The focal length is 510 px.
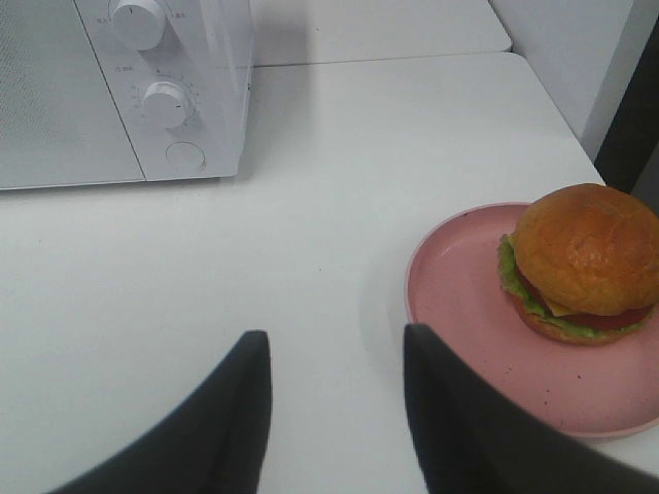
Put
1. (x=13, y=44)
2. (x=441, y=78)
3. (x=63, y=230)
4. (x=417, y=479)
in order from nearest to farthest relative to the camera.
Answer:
1. (x=417, y=479)
2. (x=13, y=44)
3. (x=63, y=230)
4. (x=441, y=78)

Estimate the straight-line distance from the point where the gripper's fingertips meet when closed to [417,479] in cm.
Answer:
25.6

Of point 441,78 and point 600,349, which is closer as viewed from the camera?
point 600,349

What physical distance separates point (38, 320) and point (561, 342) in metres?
0.413

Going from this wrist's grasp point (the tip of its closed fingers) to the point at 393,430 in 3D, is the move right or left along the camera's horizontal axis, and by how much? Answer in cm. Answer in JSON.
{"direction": "right", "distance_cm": 4.4}

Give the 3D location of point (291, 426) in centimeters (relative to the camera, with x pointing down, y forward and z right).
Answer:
(13.7, 35.8, -2.6)

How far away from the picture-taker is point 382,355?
392mm

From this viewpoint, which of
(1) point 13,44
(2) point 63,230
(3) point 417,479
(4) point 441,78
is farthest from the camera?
(4) point 441,78

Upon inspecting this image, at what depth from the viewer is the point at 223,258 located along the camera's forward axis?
1.510 feet

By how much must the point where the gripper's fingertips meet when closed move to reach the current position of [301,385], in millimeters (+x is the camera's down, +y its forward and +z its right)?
(84, 258, -21)

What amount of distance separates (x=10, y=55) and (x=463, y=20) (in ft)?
1.878

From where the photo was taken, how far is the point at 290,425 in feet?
1.177

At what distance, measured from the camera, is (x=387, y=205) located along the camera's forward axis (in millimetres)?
499

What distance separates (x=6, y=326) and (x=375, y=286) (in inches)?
11.86

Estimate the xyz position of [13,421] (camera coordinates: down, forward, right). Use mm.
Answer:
(136, 367, -223)

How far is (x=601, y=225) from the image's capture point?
0.348 metres

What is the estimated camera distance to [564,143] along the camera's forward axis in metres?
0.550

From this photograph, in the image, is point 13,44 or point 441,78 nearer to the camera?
point 13,44

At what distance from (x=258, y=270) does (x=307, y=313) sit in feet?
0.207

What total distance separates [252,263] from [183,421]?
37.8cm

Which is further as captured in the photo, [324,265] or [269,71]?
[269,71]

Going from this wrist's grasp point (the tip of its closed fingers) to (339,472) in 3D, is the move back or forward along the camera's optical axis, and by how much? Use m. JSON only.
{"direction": "forward", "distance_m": 0.217}

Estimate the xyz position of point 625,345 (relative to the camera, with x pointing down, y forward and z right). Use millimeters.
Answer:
(87, 387, 220)

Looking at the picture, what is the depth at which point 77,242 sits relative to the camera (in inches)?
18.90

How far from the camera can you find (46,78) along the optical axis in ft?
1.371

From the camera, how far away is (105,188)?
0.527m

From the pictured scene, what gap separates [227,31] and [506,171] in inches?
12.00
